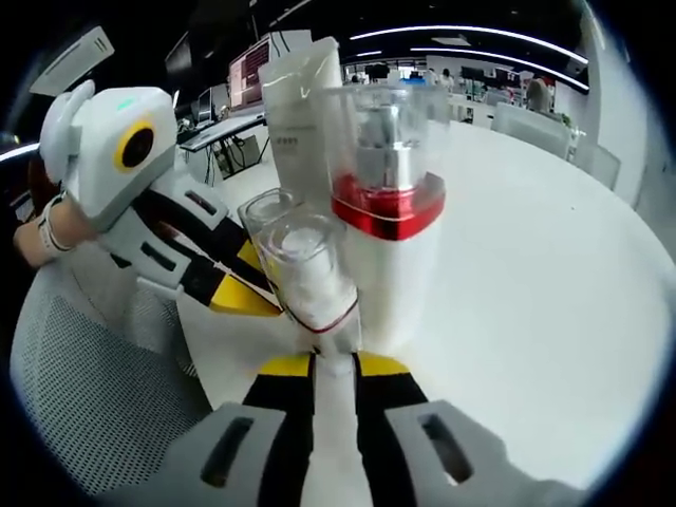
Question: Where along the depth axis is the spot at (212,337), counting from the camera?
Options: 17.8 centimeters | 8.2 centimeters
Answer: 17.8 centimeters

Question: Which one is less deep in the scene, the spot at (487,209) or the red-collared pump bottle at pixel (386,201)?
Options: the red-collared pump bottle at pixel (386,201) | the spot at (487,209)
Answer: the red-collared pump bottle at pixel (386,201)

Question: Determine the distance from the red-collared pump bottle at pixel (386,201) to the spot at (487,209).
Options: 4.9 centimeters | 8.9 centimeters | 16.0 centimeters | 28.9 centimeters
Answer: 28.9 centimeters

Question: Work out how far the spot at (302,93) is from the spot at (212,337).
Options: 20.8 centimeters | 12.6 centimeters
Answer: 20.8 centimeters

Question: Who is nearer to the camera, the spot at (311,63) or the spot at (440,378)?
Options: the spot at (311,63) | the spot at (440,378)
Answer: the spot at (311,63)

